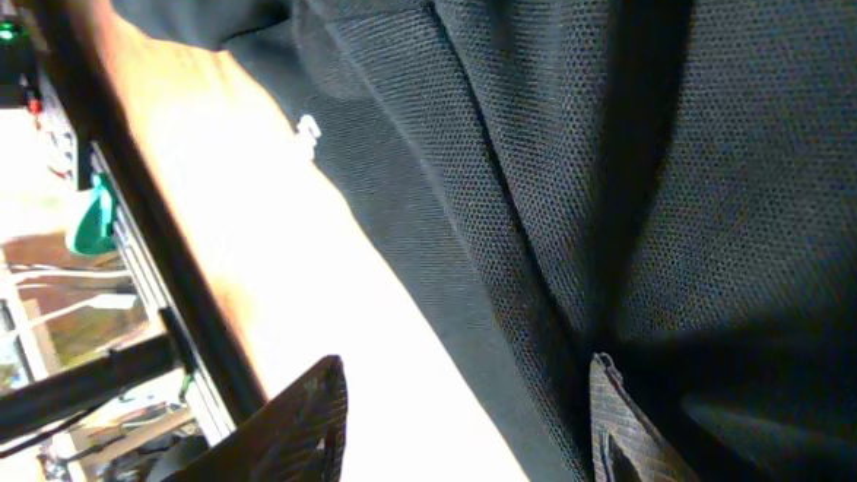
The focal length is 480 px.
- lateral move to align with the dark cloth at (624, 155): right by 2.8 cm
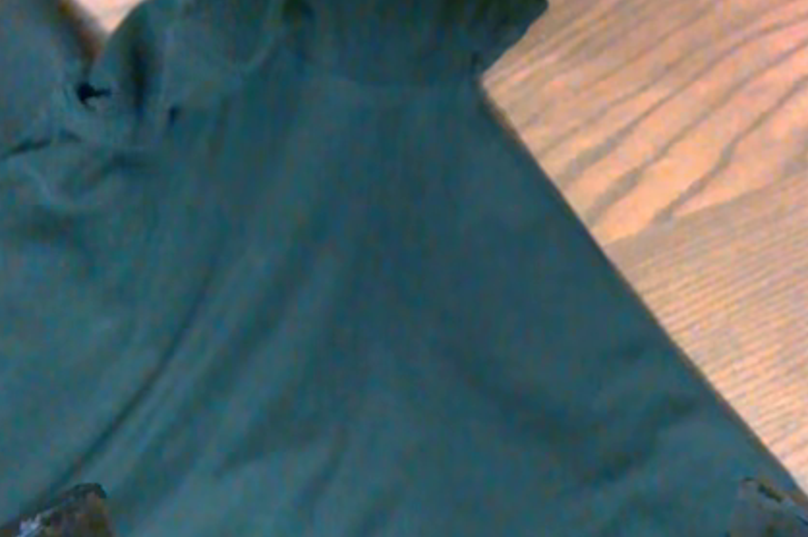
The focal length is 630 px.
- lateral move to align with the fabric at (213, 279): left by 10.6 cm
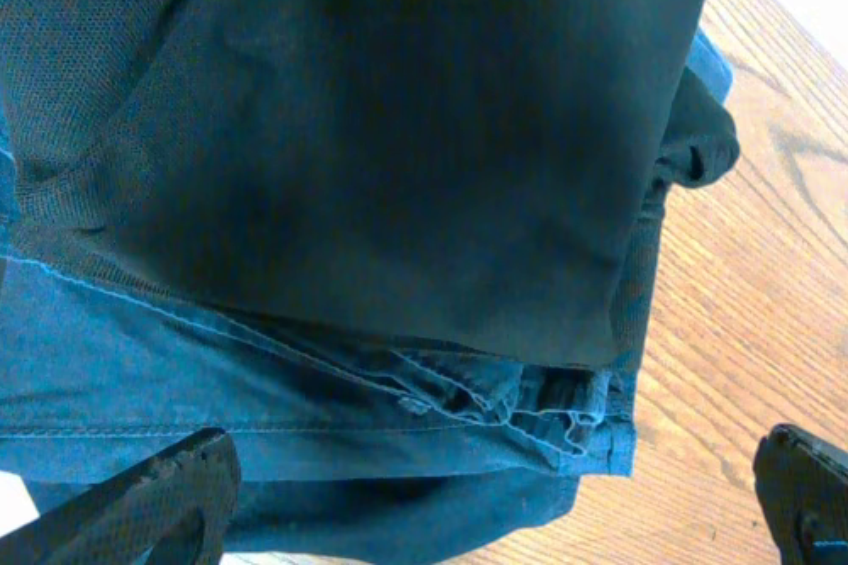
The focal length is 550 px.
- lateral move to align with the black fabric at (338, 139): left by 4.6 cm
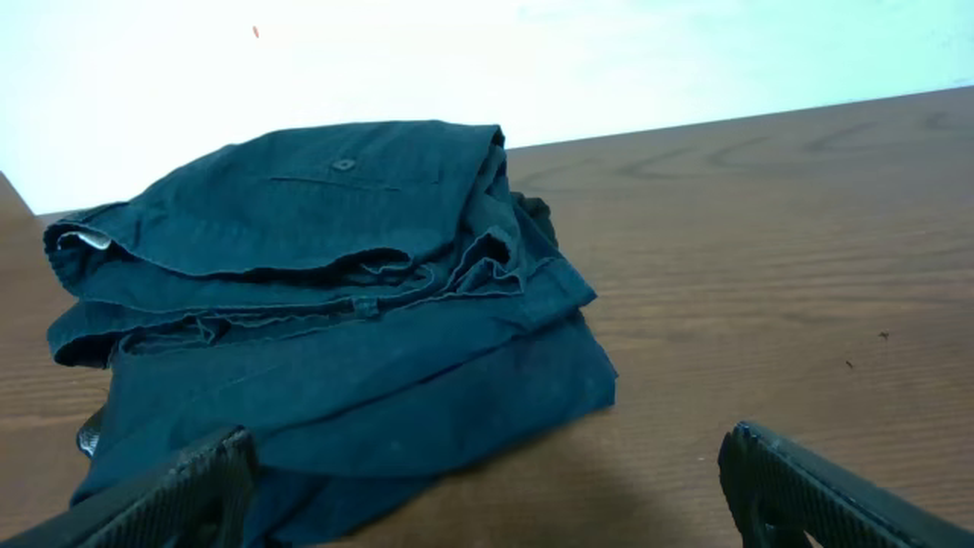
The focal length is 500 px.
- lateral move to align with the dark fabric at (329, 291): left by 7.9 cm
